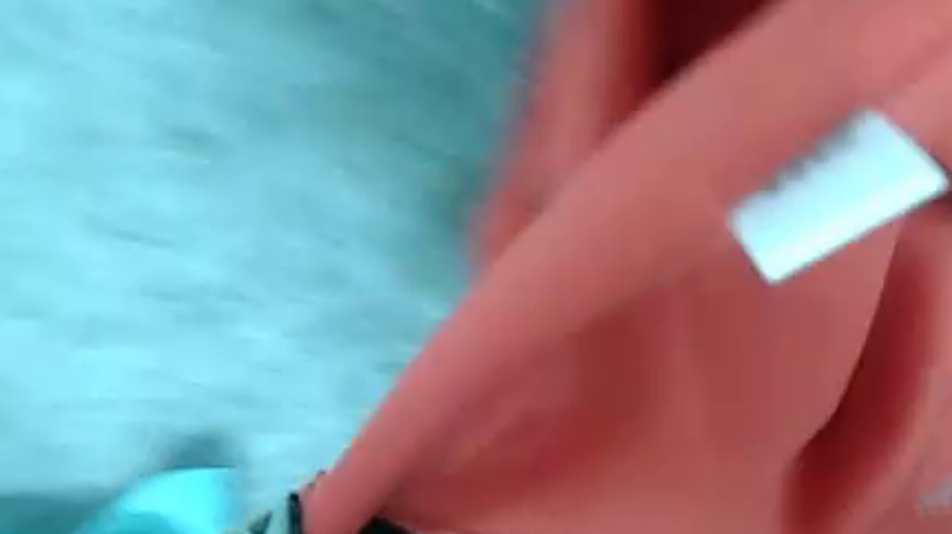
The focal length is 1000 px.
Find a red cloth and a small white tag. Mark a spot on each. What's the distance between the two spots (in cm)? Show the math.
Red cloth: at (733, 446), depth ≈ 21.6 cm
Small white tag: at (866, 173), depth ≈ 19.5 cm
Difference in the image plane ≈ 5.7 cm
Depth difference = 21.6 - 19.5 = 2.1 cm
Total distance = sqrt(difference in the image plane^2 + depth difference^2) = sqrt(5.7^2 + 2.1^2) = 6.1 cm
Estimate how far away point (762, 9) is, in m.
0.205
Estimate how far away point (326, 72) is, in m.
0.231
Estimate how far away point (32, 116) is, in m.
0.246
